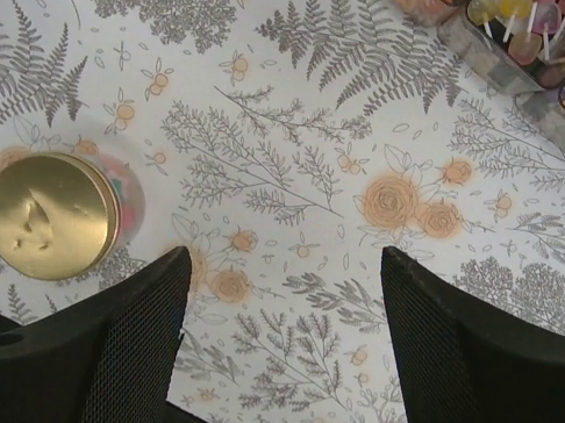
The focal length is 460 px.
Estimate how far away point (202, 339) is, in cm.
37.1
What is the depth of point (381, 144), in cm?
34.7
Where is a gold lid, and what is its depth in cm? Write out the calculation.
Position in the image: (51, 207)
Edges: (51, 153), (51, 279)
Apparent span = 279 - 153 = 126 px
Real span ≈ 8.1 cm
Depth = focal length × real span / apparent span = 460 × 8.1 / 126 = 29.6 cm
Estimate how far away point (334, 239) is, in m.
0.358
